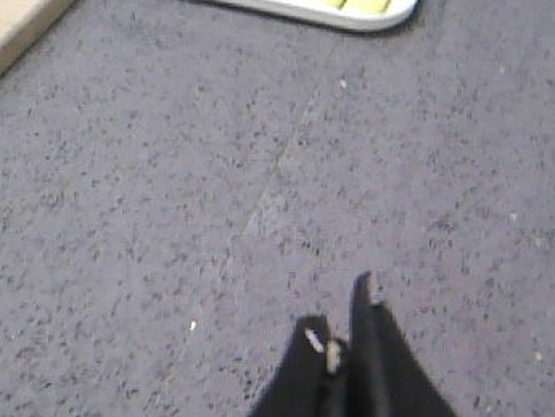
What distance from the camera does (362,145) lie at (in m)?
0.386

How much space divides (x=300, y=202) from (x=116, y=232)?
8.0 cm

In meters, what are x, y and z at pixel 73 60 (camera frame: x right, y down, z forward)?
(-0.109, -0.080, 0.431)

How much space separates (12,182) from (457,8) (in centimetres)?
28.1

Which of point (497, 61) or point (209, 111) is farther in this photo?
point (497, 61)

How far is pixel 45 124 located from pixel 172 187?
0.079 metres

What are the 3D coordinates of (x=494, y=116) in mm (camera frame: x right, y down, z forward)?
(113, -48, 405)

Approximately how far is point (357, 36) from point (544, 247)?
0.176 m

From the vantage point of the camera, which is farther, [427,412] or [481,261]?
[481,261]

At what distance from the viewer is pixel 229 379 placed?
29.5 centimetres

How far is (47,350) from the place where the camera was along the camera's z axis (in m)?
0.304

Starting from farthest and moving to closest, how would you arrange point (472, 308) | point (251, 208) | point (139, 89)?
point (139, 89) → point (251, 208) → point (472, 308)

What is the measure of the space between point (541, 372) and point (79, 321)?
17.6 centimetres

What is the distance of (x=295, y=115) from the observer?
0.400m

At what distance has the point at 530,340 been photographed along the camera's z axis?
1.011 ft

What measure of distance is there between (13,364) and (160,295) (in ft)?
0.187

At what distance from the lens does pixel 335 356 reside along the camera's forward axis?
3.90 inches

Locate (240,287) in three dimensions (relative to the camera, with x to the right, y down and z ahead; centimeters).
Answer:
(-1.5, 3.2, 32.3)

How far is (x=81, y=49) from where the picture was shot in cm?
43.8

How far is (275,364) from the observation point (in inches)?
11.78

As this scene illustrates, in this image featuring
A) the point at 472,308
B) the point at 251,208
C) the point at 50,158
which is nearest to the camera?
the point at 472,308

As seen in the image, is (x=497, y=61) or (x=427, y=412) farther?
(x=497, y=61)

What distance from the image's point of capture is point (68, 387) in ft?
0.962
